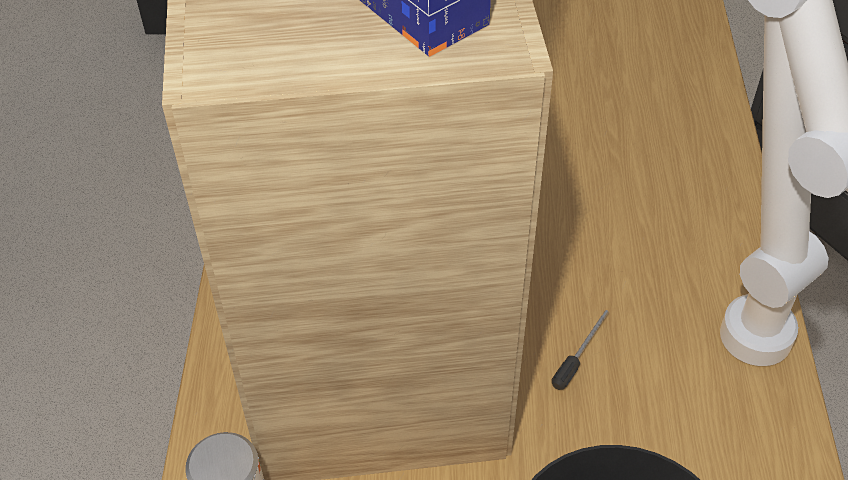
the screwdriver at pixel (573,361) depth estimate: 45.8 inches
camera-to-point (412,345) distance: 36.6 inches
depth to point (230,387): 45.9 inches
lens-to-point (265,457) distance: 41.2 inches
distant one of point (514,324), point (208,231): point (514,324)
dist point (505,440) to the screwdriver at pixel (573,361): 5.4 inches
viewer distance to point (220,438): 38.9 inches
